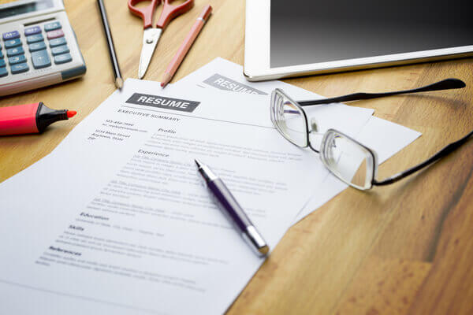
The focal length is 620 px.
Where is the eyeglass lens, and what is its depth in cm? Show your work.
Location: (348, 160)
Endpoints: (324, 136), (370, 187)
Apparent size = sqrt((370 - 324)^2 + (187 - 136)^2) = 69 px
Actual size: about 5.7 cm
Distance = focal length * actual size / apparent size = 620 * 5.7 / 69 = 51.2 cm
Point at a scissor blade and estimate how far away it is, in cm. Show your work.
Location: (148, 49)
Endpoints: (139, 78), (154, 28)
Apparent size = sqrt((154 - 139)^2 + (78 - 28)^2) = 52 px
Actual size: about 5.6 cm
Distance = focal length * actual size / apparent size = 620 * 5.6 / 52 = 66.8 cm
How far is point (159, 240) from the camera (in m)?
0.481
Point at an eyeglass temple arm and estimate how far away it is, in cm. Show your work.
Location: (375, 95)
Endpoints: (299, 103), (463, 83)
Apparent size = sqrt((463 - 299)^2 + (103 - 83)^2) = 165 px
Actual size: about 15.4 cm
Distance = focal length * actual size / apparent size = 620 * 15.4 / 165 = 57.9 cm
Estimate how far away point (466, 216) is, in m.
0.481
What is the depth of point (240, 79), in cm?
62.9
